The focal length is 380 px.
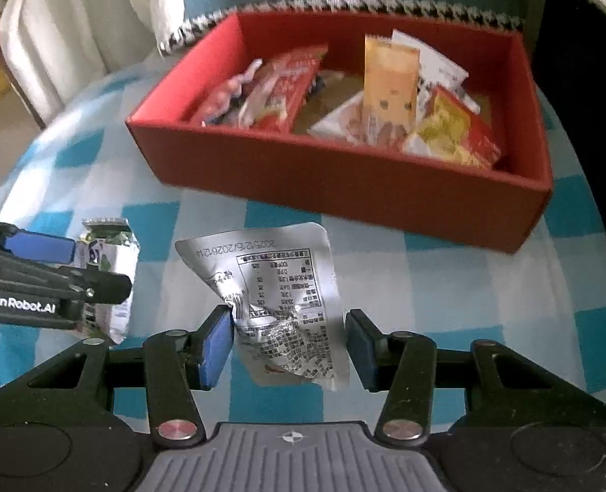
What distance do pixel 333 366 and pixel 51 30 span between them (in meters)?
0.538

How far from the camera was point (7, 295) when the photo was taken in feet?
0.363

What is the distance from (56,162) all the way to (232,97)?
0.714ft

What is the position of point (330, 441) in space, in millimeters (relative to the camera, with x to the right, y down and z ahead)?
(5, 32, 56)

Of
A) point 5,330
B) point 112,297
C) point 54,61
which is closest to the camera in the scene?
point 112,297

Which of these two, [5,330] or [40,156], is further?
[40,156]

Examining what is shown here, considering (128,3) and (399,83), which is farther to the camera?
(128,3)

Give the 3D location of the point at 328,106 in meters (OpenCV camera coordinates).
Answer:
(0.024, -0.124, 0.323)

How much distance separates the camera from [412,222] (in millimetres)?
238

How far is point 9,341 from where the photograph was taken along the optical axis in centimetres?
23.8

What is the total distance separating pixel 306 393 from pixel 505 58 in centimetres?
31.8

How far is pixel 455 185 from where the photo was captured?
0.196 m

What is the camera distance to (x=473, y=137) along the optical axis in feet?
0.792

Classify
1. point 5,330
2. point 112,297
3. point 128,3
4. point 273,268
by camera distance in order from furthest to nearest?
point 128,3 > point 5,330 > point 112,297 > point 273,268

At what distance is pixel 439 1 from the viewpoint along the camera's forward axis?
295 millimetres

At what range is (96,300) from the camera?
0.175 meters

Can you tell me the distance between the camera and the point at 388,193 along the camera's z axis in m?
0.222

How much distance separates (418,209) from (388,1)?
0.728ft

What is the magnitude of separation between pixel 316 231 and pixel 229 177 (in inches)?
6.16

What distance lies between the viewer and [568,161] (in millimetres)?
260

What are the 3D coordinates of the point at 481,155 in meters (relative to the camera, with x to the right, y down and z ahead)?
(0.124, -0.061, 0.237)

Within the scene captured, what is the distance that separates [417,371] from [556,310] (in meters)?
0.188

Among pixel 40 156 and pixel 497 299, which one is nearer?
pixel 497 299
